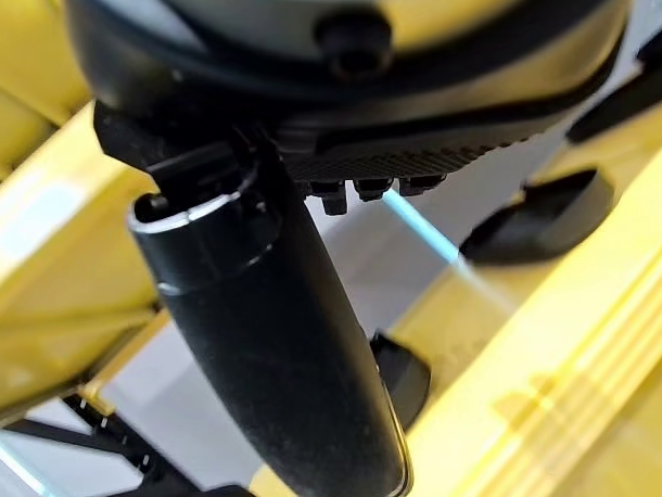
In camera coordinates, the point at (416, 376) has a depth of 0.355 meters.
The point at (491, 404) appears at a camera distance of 0.259 meters.
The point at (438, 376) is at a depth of 0.360 meters.
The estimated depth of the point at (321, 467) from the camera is 0.077 meters.
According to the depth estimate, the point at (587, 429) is 0.207 meters from the camera.
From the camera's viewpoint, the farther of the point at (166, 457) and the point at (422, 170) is the point at (166, 457).
